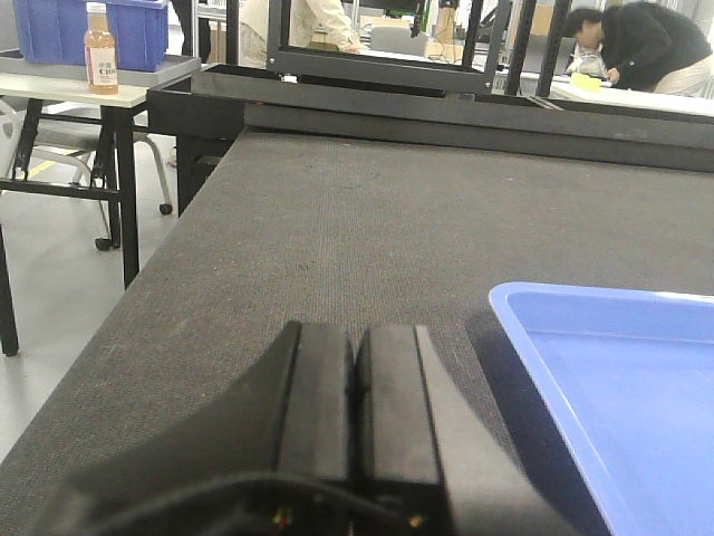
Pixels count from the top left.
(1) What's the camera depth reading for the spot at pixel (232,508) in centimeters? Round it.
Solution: 6 centimeters.
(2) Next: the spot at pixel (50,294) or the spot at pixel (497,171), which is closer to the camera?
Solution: The spot at pixel (497,171).
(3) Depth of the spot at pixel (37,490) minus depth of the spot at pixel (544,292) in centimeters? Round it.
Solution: -15 centimeters.
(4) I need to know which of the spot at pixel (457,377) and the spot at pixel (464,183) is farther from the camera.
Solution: The spot at pixel (464,183).
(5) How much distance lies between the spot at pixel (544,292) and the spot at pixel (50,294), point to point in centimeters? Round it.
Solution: 189 centimeters.
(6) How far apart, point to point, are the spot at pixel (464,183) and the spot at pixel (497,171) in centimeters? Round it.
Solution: 11 centimeters.
